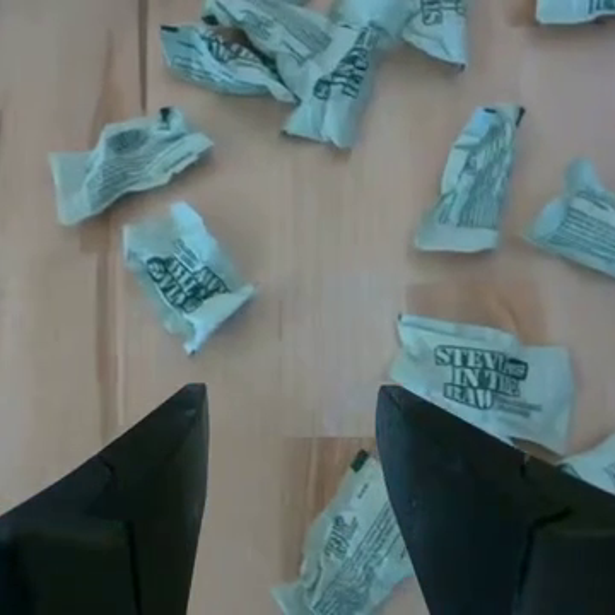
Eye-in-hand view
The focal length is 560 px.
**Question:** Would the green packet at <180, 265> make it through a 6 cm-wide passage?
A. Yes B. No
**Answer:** A. Yes

